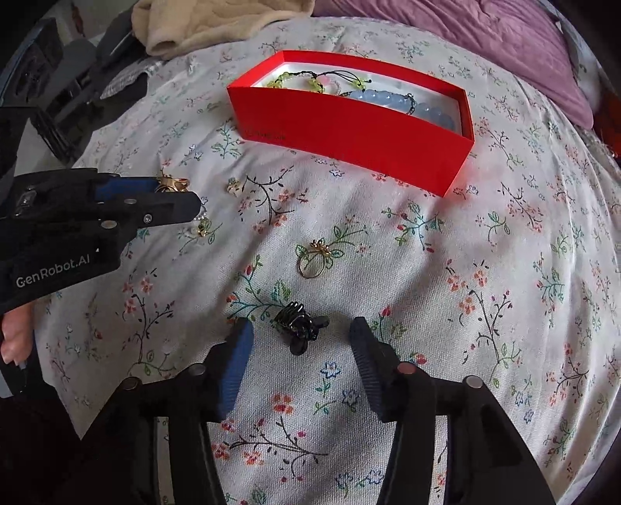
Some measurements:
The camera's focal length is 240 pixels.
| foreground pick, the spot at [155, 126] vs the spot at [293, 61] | The spot at [293, 61]. |
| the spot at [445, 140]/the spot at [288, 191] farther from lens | The spot at [288, 191]. |
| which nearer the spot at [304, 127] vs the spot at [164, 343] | The spot at [164, 343]. |
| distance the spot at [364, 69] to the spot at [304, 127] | 96 millimetres. |
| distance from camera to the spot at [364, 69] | 161 millimetres. |
